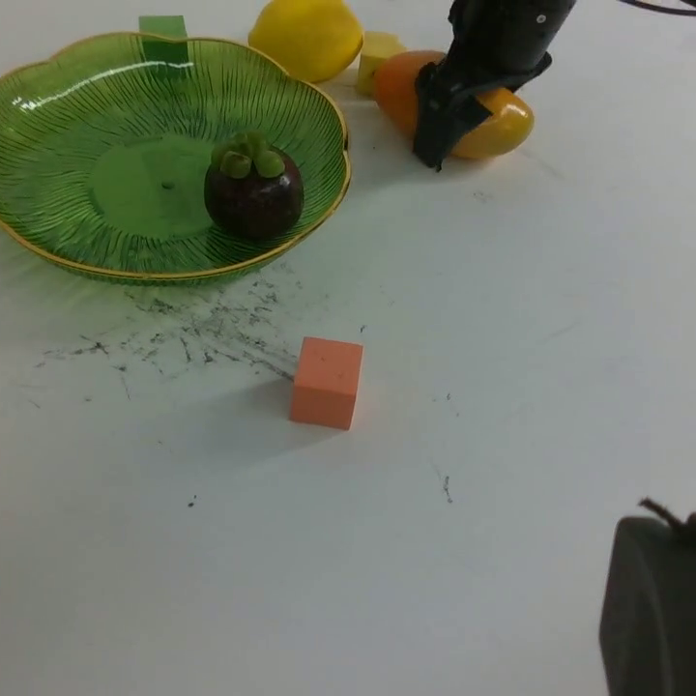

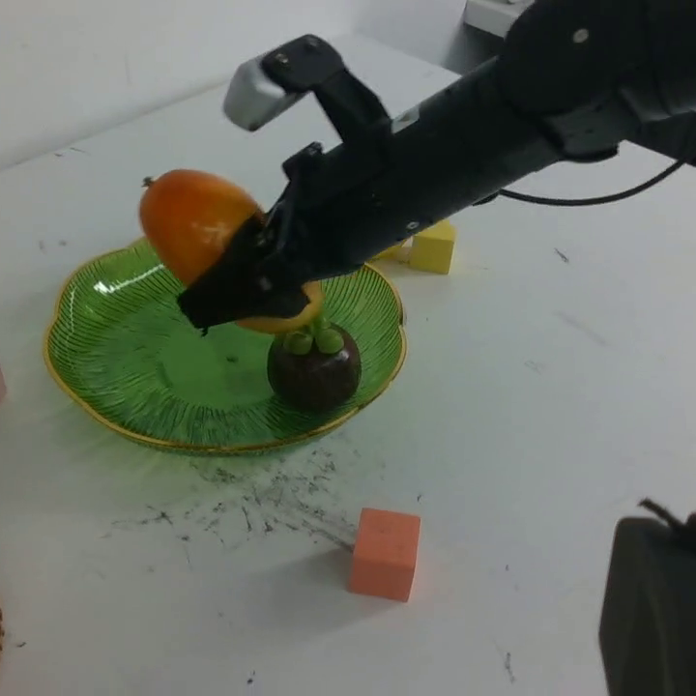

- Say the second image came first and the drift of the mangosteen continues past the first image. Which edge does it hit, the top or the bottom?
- the top
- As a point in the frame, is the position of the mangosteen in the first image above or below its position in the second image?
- above
